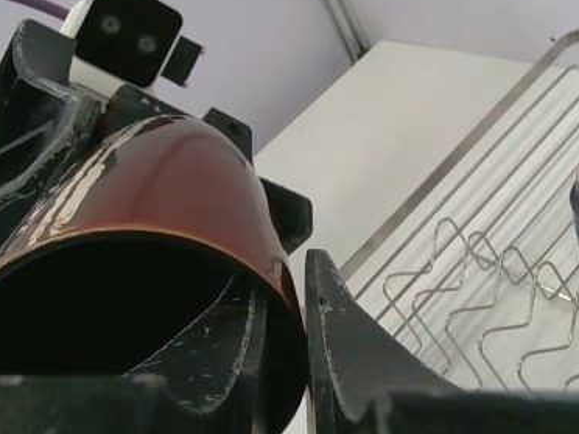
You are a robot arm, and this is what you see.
Can you tell how far the dark cup at 145,199 is from the camera? [cm]
Answer:
11.3
Say how far the spot at pixel 321,94 is from the spot at pixel 13,105. [cm]
Answer:
76.6
Ranking the spot at pixel 321,94 and the spot at pixel 41,171 by distance from the camera, which comes out farther?
Answer:
spot at pixel 321,94
